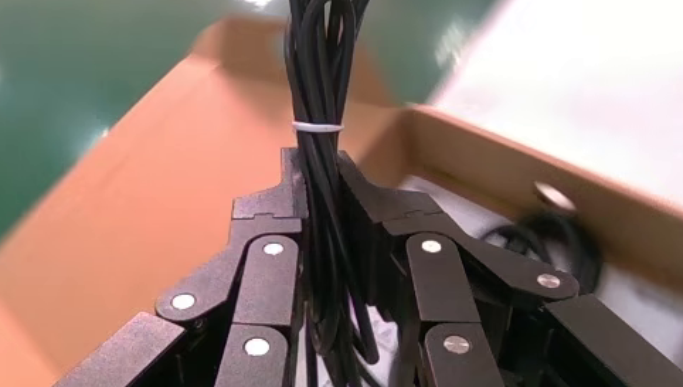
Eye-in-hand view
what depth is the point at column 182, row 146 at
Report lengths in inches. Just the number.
15.8

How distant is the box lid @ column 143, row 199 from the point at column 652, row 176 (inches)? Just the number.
11.8

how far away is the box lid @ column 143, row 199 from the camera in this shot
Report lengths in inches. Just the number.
15.1

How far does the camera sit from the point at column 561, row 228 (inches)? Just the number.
13.2

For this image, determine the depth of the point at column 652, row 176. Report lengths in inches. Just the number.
14.3

